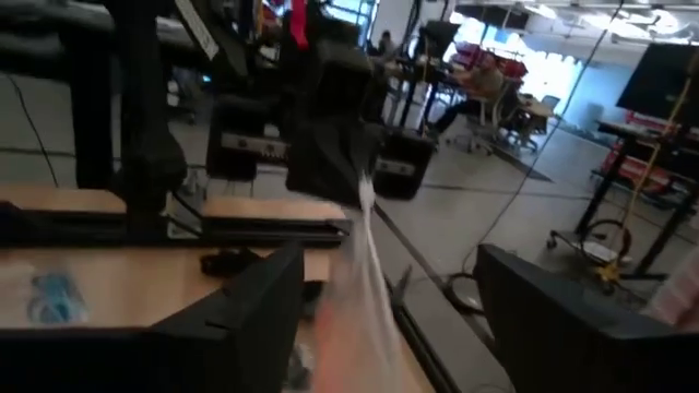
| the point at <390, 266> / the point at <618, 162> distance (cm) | 179.9 |
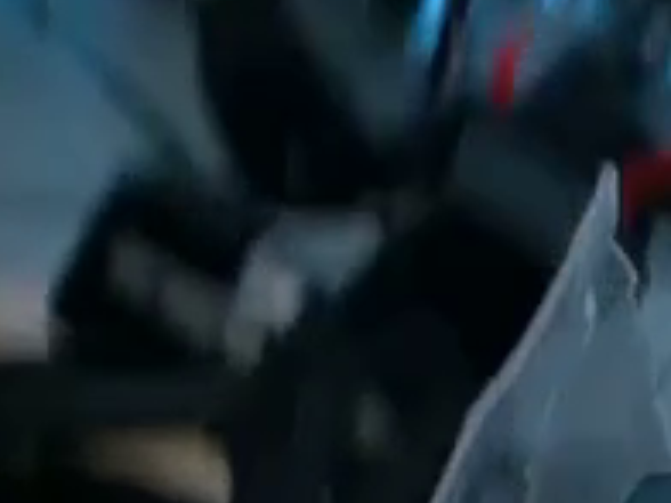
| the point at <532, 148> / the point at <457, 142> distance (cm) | 2.4 |
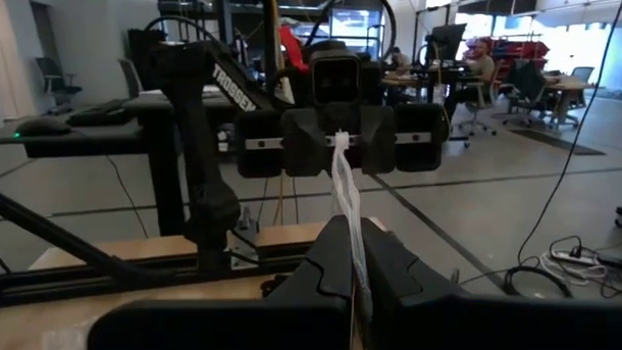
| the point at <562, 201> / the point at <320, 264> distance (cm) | 321.7 |
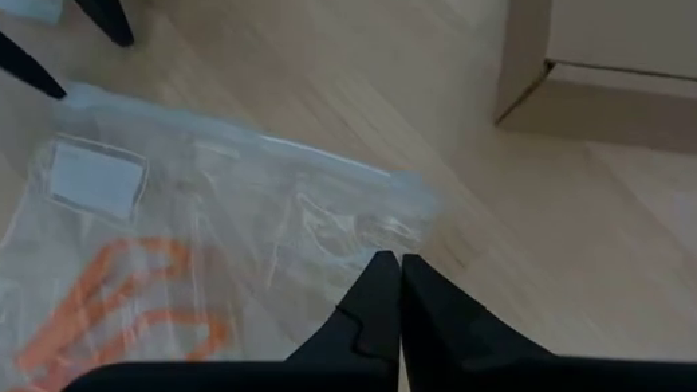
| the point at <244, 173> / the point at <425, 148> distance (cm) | 7.1 |
